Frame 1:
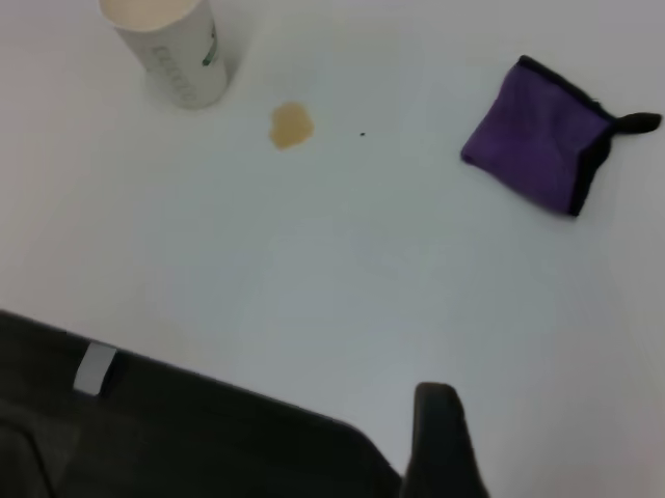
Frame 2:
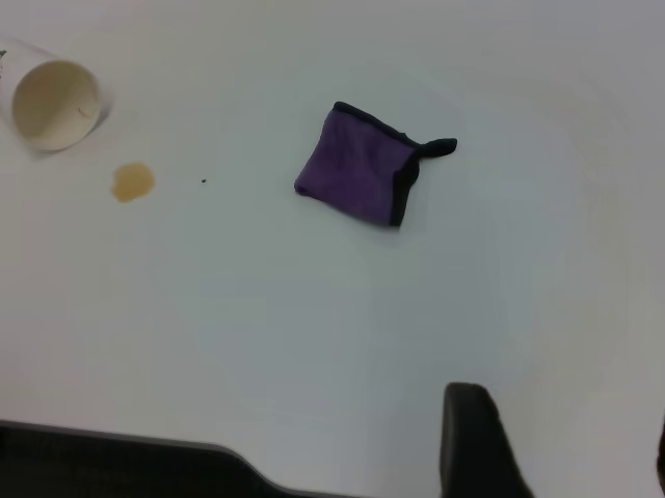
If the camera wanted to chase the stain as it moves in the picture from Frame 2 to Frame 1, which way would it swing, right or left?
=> right
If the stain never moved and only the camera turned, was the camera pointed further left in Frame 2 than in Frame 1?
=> no
